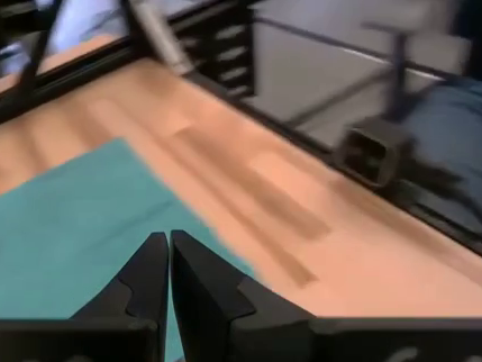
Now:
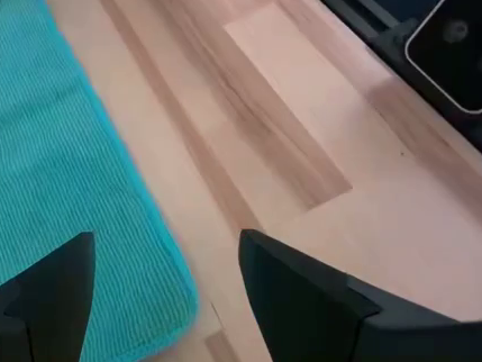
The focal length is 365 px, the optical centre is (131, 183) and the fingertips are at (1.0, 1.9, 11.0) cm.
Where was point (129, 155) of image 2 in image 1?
[212, 229]
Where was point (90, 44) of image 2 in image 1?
[173, 178]
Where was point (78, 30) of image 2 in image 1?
[164, 172]
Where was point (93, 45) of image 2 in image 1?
[175, 179]
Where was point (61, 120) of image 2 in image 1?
[170, 216]
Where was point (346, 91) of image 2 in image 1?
[317, 185]
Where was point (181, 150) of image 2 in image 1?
[238, 225]
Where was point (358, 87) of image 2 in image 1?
[322, 182]
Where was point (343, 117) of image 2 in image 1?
[319, 197]
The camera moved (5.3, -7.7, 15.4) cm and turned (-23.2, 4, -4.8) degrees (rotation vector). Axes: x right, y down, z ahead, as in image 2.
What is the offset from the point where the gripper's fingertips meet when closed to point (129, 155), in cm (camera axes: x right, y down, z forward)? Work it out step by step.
In image 1: (212, 229)
Lens distortion: small
Corrected for the turn = (212, 229) rotated by (23.2, -4, 4.8) degrees = (189, 85)
Parallax in y = 85 - 155 = -70 px
Pixels from centre = 85 - 183 = -98 px
Depth = (focal length * move down - pixels from centre * move ahead) / parallax = (365 * (-7.7) - (-98) * 15.4) / (-70) = (-2810.5 - (-1509.2)) / (-70) = -1301.3 / (-70) = 18.6 cm
Right of the camera = (x - centre x) * depth / focal length = (129 - 131) * 18.6 / 365 = -0.1 cm
Down from the camera = (y - centre y) * depth / focal length = (155 - 183) * 18.6 / 365 = -1.4 cm
Offset = (right, down, depth) - fingertips = (-0.1, -1.4, 18.6) - (1.0, 1.9, 11.0) = (-1.1, -3.3, 7.6) cm
Between the fingers? no
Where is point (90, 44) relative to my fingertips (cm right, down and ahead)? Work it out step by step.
In image 1: (173, 178)
Lens distortion: small
Corrected for the turn = (173, 178) rotated by (23.2, -4, 4.8) degrees = (157, 24)
Parallax in x = 157 - 90 = 67 px
Pixels from centre = 157 - 131 = 26 px
Depth = (focal length * move right - pixels from centre * move ahead) / parallax = (365 * 5.3 - 26 * 15.4) / 67 = (1934.5 - 400.4) / 67 = 1534.1 / 67 = 22.9 cm
Right of the camera = (x - centre x) * depth / focal length = (90 - 131) * 22.9 / 365 = -2.6 cm
Down from the camera = (y - centre y) * depth / focal length = (44 - 183) * 22.9 / 365 = -8.7 cm
Offset = (right, down, depth) - fingertips = (-2.6, -8.7, 22.9) - (1.0, 1.9, 11.0) = (-3.6, -10.6, 11.9) cm
Between the fingers? no
